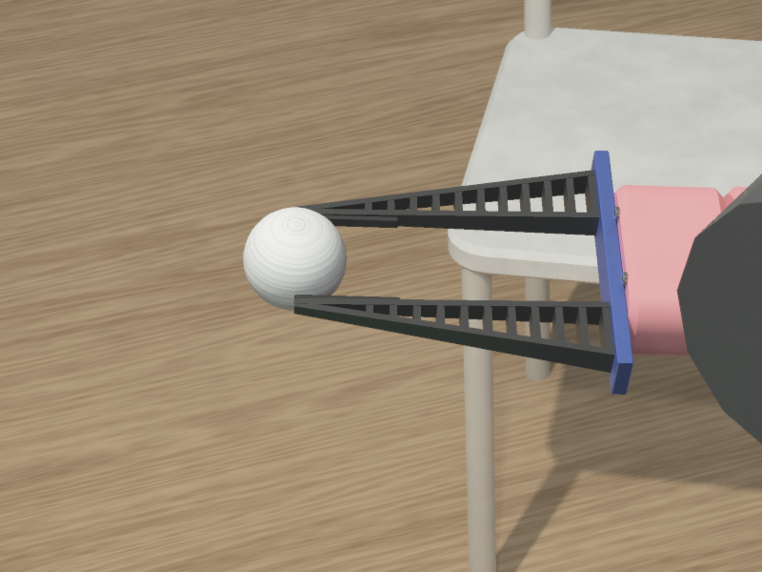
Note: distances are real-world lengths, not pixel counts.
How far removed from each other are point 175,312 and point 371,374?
0.28 metres

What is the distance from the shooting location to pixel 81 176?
9.639ft

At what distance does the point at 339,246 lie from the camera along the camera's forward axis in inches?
32.44

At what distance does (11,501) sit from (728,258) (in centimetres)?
187.2

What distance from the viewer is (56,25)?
328.2 centimetres

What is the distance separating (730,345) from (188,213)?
2246mm

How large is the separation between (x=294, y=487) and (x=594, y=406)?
366mm

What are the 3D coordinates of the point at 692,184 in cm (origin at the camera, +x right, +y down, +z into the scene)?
(29.5, -9.6, 203.7)

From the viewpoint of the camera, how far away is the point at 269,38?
3221 mm

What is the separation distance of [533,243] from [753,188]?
1347 mm

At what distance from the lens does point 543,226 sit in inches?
33.57

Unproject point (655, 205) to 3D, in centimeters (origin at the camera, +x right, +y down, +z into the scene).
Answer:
(10.7, -3.1, 83.8)

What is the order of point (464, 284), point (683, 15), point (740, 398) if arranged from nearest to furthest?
point (740, 398) < point (464, 284) < point (683, 15)

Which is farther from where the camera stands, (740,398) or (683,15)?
(683,15)

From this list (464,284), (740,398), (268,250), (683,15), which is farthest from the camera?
(683,15)

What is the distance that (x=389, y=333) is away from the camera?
2627mm

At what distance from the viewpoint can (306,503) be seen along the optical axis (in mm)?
2385

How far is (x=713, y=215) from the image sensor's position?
2.743 ft

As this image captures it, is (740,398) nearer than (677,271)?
Yes

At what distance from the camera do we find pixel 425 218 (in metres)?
0.85

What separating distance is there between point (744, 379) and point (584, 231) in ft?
0.71

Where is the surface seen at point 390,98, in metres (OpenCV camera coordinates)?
(0.013, -0.266, 3.068)
